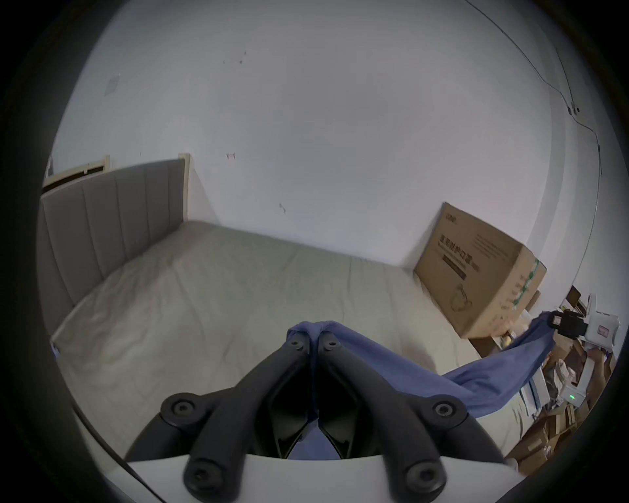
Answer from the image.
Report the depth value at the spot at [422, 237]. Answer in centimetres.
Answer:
105.1 centimetres
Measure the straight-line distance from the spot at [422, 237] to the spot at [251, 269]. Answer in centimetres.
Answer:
100.7 centimetres
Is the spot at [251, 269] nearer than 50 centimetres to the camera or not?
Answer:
no
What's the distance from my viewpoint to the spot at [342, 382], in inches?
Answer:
2.6 inches
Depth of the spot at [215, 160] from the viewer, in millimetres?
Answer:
813 millimetres
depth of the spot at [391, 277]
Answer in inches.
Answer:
37.5 inches
